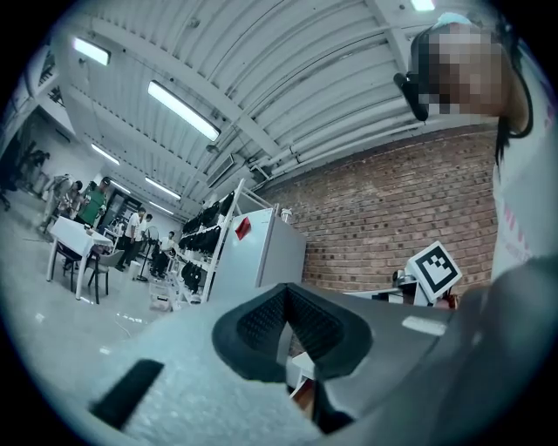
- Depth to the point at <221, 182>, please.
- 2.57 m
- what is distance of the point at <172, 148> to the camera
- 2.11 m
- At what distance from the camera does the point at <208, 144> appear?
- 2.02 m
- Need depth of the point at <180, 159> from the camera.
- 2.39 m
